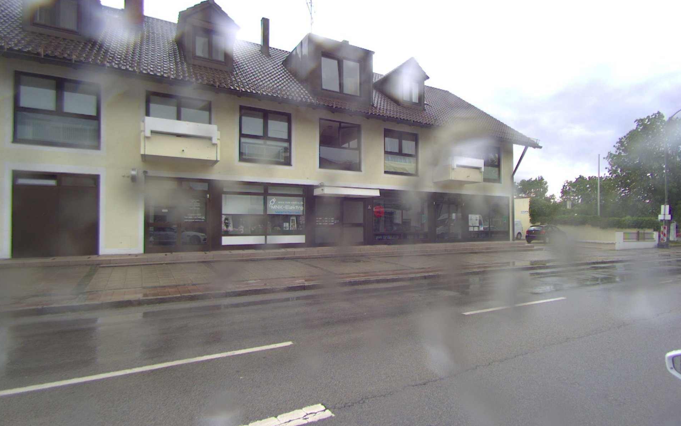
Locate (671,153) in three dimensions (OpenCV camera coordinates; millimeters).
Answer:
(29139, -4989, 30660)

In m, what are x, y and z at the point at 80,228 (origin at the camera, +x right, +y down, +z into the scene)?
(-8.48, 0.49, 11.50)

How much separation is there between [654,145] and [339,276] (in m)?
36.7

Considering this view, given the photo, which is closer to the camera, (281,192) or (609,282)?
(609,282)

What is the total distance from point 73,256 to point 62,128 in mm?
4036

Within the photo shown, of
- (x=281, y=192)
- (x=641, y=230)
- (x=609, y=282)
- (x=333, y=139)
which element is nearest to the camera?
(x=609, y=282)

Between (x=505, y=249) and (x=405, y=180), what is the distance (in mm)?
6219

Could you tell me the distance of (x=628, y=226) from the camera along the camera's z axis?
1039 inches

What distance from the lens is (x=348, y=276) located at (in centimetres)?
929

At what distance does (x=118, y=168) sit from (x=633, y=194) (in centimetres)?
3725

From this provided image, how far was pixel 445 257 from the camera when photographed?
14156mm

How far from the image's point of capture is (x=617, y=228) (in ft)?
73.8

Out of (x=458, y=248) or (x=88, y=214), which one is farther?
(x=458, y=248)

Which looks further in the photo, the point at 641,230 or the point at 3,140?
the point at 641,230

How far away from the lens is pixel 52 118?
1124 cm

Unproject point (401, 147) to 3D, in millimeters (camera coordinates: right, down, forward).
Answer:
(3205, -3275, 18276)

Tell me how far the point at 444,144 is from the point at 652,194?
858 inches

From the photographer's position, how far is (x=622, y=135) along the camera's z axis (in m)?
32.3

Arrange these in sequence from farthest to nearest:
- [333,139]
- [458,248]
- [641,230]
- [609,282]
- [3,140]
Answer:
[641,230] → [333,139] → [458,248] → [3,140] → [609,282]

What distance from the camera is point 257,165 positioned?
1426 centimetres

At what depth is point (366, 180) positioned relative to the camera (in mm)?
16754

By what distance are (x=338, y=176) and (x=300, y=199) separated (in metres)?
2.04

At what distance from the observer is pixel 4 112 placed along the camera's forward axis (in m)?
10.6
